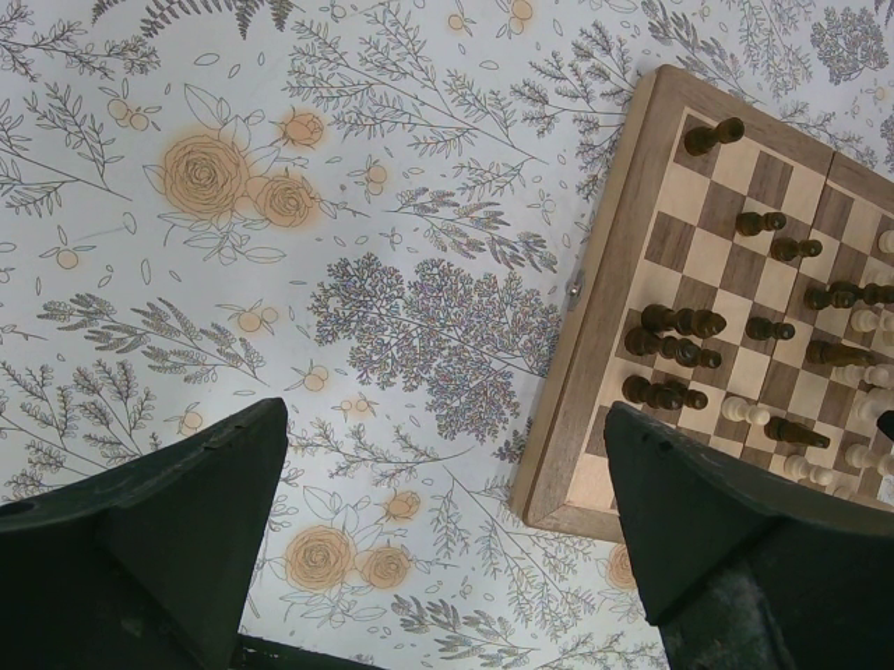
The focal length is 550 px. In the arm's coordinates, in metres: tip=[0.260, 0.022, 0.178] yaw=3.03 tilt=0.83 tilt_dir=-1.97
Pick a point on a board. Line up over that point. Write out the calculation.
Board: pixel (668, 247)
Where the gripper would land: (357, 350)
Offset right in the image ≈ 0.186 m
Offset up in the image ≈ 0.062 m
Image right, in the arm's axes = (cos(yaw), sin(yaw)) = (cos(3.03), sin(3.03)) = (-0.994, 0.111)
Image up, in the arm's axes = (-sin(yaw), cos(yaw)) = (-0.111, -0.994)
Move = offset right × image right + offset up × image up = 0.186 × (-0.994, 0.111) + 0.062 × (-0.111, -0.994) = (-0.192, -0.041) m
Target = tip + move = (0.260, 0.022) + (-0.192, -0.041) = (0.068, -0.019) m
Distance to move = √((-0.192)² + (-0.041)²) = 0.196 m
Lined up already (within 0.02 m)? 0.196 ≥ 0.02, so no
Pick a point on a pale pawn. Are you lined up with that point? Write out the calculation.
Pale pawn: pixel (736, 408)
Where the gripper would land: (357, 350)
Offset right in the image ≈ 0.246 m
Offset up in the image ≈ -0.040 m
Image right, in the arm's axes = (cos(yaw), sin(yaw)) = (cos(3.03), sin(3.03)) = (-0.994, 0.111)
Image up, in the arm's axes = (-sin(yaw), cos(yaw)) = (-0.111, -0.994)
Move = offset right × image right + offset up × image up = 0.246 × (-0.994, 0.111) + (-0.040) × (-0.111, -0.994) = (-0.240, 0.067) m
Target = tip + move = (0.260, 0.022) + (-0.240, 0.067) = (0.020, 0.089) m
Distance to move = √((-0.240)² + 0.067²) = 0.249 m
Lined up (within 0.02 m)? 0.249 ≥ 0.02, so no
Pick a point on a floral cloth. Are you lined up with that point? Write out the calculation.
Floral cloth: pixel (321, 205)
Where the gripper would land: (357, 350)
Offset right in the image ≈ -0.019 m
Offset up in the image ≈ 0.079 m
Image right, in the arm's axes = (cos(yaw), sin(yaw)) = (cos(3.03), sin(3.03)) = (-0.994, 0.111)
Image up, in the arm's axes = (-sin(yaw), cos(yaw)) = (-0.111, -0.994)
Move = offset right × image right + offset up × image up = -0.019 × (-0.994, 0.111) + 0.079 × (-0.111, -0.994) = (0.010, -0.081) m
Target = tip + move = (0.260, 0.022) + (0.010, -0.081) = (0.270, -0.059) m
Distance to move = √(0.010² + (-0.081)²) = 0.082 m
Lined up (within 0.02 m)? 0.082 ≥ 0.02, so no
